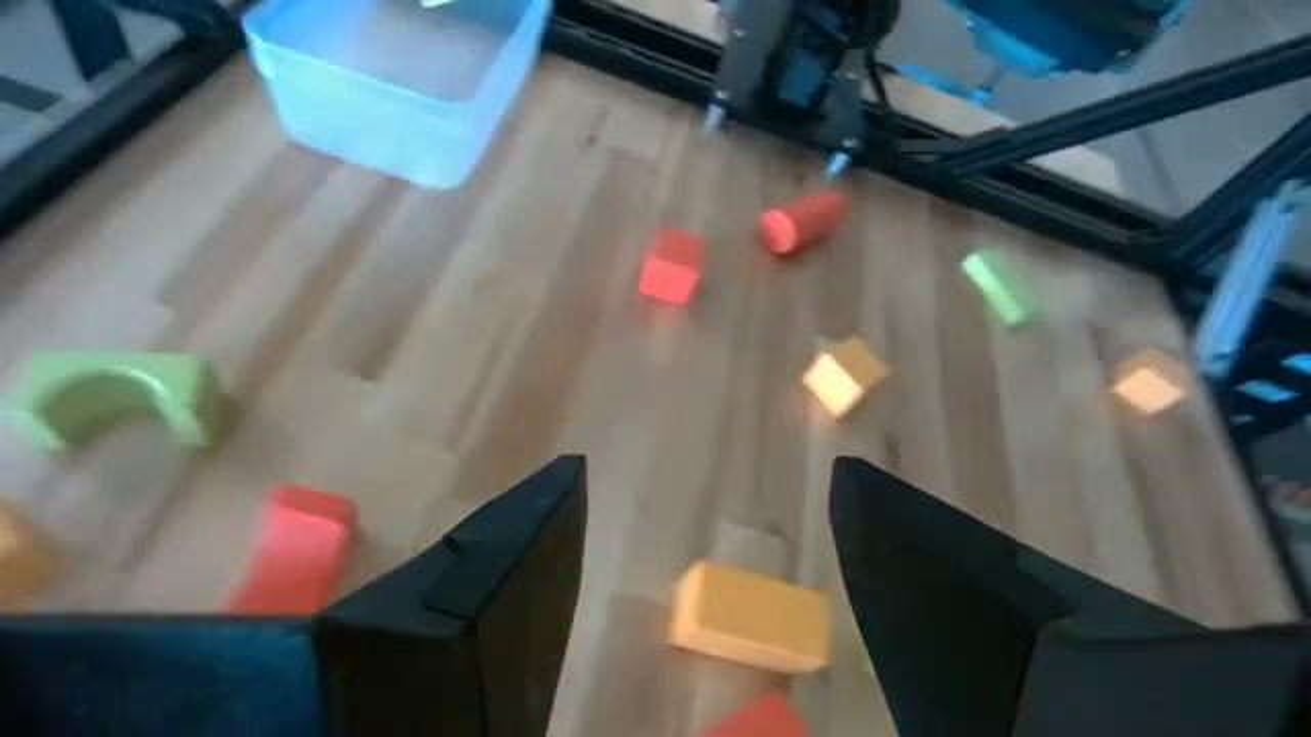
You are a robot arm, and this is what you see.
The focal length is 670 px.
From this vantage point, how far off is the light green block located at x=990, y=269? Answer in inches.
roughly 19.3 inches

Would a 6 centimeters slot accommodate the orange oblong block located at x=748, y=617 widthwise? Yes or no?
yes

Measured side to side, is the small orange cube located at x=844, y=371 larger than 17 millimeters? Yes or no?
yes

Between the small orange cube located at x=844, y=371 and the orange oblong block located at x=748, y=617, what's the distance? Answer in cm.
roughly 15.4 centimeters

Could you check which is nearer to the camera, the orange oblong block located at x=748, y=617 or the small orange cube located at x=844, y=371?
the orange oblong block

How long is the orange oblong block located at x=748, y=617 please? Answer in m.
roughly 0.066 meters

